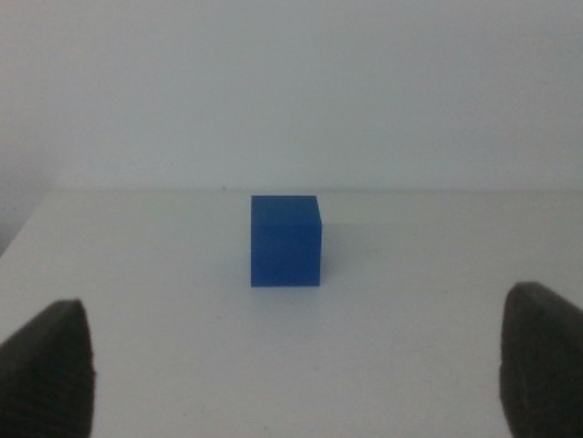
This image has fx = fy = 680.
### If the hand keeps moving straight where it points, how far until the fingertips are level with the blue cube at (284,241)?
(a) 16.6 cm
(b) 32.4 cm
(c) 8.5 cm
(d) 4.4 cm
(b) 32.4 cm

